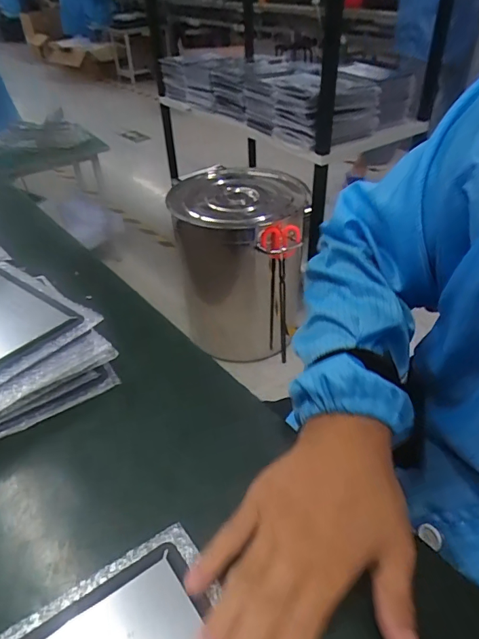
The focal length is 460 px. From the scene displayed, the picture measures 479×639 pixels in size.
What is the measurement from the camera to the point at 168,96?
201.2 centimetres

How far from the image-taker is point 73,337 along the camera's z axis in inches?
16.86

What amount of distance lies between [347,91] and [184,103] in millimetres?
931

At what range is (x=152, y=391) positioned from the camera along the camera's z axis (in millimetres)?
432

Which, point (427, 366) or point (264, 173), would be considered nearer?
point (427, 366)

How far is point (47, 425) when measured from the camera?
1.329 feet

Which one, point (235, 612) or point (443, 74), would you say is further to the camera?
point (443, 74)

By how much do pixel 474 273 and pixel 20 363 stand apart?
0.358m

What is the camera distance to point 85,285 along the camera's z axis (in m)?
0.576

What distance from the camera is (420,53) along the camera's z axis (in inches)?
84.23

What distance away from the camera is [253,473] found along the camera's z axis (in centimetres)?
38.4

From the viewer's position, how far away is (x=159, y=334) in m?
0.472

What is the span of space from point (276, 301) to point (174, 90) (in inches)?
47.74

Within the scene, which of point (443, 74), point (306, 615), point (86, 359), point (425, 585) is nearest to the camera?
point (306, 615)

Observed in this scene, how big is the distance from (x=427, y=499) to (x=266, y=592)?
6.32 inches

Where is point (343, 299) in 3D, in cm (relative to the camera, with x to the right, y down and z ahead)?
(8.9, -1.7, 39.0)

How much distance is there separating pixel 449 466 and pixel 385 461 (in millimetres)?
79

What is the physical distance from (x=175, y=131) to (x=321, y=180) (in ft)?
3.516

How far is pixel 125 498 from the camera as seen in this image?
0.361 m

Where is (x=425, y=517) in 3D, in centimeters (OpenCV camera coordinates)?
(14.4, 15.3, 35.3)

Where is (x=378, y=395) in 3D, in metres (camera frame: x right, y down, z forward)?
(0.098, 0.053, 0.321)

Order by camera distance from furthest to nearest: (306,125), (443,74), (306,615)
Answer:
(443,74) → (306,125) → (306,615)

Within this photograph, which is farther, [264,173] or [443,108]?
[443,108]
